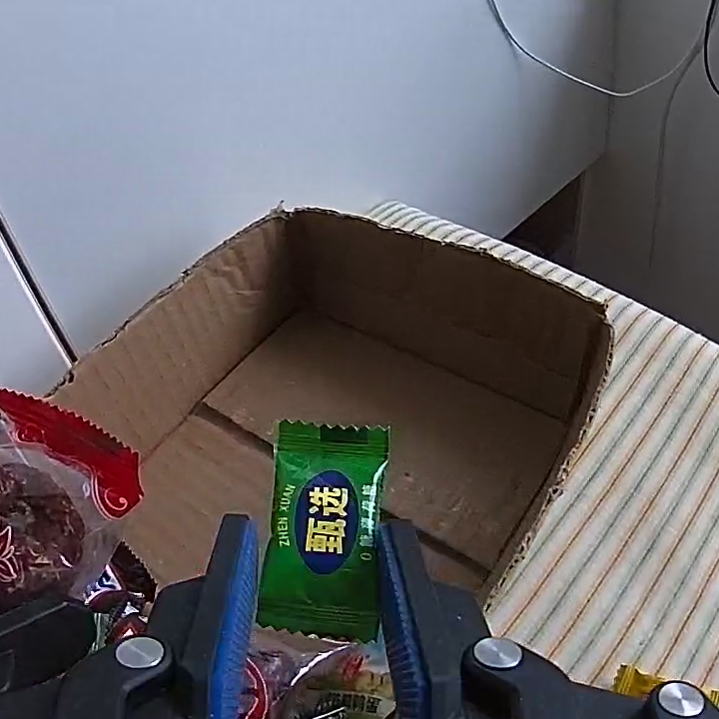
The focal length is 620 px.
50 millimeters of clearance, enough for the green sachet at (319, 571)? Answer yes or no. -> yes
Distance from camera: which is greater, the cardboard box at (342, 320) or the green sachet at (319, 571)? -> the cardboard box
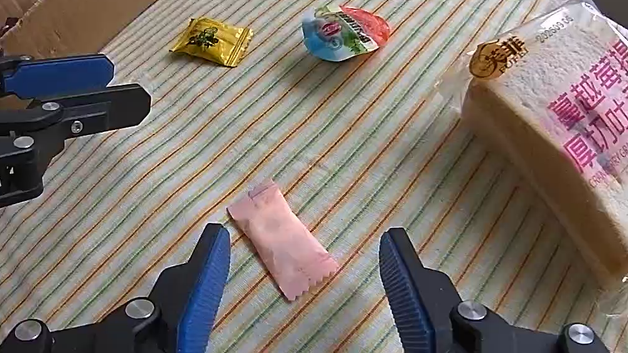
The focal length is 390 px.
9 millimeters of clearance, enough for the pink sachet at (292, 255)? Answer yes or no. -> no
Distance from camera: which is greater, the yellow candy at (212, 39) or the pink sachet at (292, 255)? -> the yellow candy
